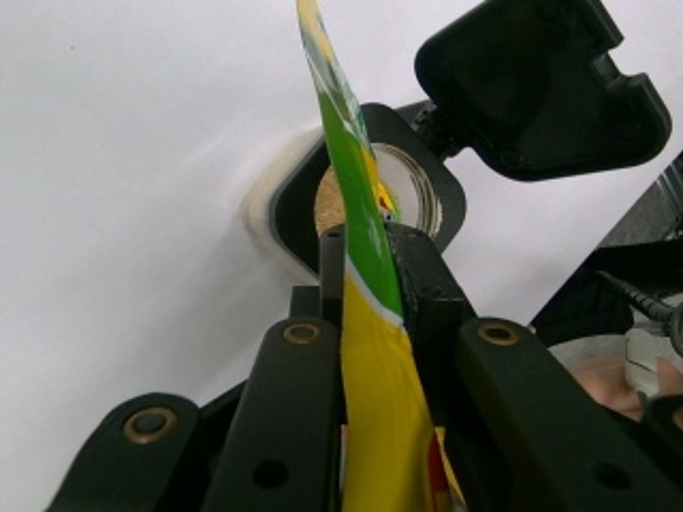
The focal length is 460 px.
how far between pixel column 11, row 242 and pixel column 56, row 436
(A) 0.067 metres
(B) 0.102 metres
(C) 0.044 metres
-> (B)
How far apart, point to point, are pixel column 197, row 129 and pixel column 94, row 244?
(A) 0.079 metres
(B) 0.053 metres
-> (A)
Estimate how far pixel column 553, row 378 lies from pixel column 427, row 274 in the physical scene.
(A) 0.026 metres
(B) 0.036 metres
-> (B)
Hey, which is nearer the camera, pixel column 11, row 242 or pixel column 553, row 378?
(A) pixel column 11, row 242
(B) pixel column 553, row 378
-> (B)
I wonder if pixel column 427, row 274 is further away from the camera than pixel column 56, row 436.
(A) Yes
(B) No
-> (B)
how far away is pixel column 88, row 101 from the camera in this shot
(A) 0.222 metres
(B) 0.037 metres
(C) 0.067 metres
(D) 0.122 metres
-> (A)
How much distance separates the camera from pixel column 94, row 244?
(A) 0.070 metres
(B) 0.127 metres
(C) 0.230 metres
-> (C)
